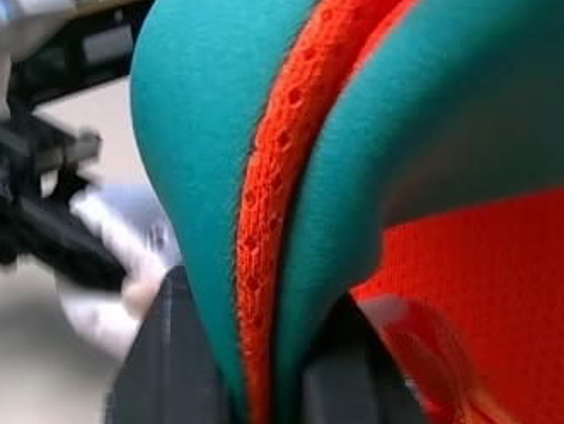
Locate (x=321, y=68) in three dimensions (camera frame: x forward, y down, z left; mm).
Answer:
(80, -17, -4)

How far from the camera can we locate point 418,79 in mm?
79

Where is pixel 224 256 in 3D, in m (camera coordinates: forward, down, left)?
(0.085, 0.006, 0.007)

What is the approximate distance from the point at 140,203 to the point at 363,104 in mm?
219

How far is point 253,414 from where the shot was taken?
0.285ft

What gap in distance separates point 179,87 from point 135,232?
192mm

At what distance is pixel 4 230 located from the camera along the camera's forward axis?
29.3 cm

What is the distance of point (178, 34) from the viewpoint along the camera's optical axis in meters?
0.091

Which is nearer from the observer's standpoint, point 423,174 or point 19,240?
point 423,174

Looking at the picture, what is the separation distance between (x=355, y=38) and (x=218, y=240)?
30 mm

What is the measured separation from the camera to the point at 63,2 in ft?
0.897

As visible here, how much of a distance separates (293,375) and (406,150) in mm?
32

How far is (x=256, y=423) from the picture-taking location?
0.087 m

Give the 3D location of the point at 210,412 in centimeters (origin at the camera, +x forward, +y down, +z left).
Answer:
(8.0, 2.4, 0.9)

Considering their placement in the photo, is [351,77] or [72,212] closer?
[351,77]

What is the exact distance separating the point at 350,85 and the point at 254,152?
0.045 feet

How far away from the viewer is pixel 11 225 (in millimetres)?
288

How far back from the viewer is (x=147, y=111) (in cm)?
9.6

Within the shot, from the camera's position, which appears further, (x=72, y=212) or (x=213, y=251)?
(x=72, y=212)

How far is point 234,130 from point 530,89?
3.7 centimetres

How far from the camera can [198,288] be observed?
3.54 inches
